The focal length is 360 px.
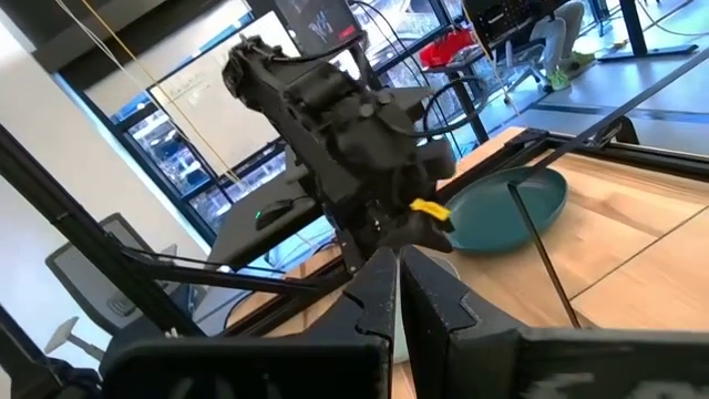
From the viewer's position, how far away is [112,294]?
207.2 cm

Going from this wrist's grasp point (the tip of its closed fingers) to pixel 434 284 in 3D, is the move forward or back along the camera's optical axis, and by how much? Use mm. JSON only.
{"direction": "back", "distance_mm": 31}

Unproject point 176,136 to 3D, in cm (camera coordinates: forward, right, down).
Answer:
(323.0, -168.1, -57.1)

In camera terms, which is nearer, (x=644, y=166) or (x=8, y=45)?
(x=644, y=166)

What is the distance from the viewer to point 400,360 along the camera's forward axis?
428 mm

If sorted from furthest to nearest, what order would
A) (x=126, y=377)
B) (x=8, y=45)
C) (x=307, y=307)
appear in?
(x=8, y=45) → (x=307, y=307) → (x=126, y=377)

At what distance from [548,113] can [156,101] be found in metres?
3.298

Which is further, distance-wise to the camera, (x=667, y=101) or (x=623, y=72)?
(x=623, y=72)

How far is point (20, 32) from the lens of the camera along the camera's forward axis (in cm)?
283.4

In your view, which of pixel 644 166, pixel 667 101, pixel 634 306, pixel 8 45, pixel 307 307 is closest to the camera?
pixel 634 306

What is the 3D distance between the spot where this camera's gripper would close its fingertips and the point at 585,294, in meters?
0.294

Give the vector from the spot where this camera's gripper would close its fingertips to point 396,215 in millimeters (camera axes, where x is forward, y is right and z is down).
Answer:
(315, 28, 0)

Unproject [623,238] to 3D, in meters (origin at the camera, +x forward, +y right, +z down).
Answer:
(0.406, 0.296, 0.044)

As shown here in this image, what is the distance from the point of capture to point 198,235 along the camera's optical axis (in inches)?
135.76

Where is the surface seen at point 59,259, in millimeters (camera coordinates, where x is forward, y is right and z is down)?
(1942, -1657, 326)

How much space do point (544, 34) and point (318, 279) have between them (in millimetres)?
3405

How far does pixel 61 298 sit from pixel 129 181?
3.517ft

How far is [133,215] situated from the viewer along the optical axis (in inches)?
120.99

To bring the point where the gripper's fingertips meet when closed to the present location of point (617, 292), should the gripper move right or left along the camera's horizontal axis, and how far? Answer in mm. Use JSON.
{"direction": "right", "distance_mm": 211}

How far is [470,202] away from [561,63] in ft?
10.913

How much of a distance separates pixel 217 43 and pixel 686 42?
3619 millimetres

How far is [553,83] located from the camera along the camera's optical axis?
10.706 ft

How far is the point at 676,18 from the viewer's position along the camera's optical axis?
9.957 ft

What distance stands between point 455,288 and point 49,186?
65.0 centimetres

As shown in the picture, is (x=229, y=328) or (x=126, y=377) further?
(x=229, y=328)

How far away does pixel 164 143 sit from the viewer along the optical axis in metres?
3.244

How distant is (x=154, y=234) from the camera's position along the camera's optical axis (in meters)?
3.150
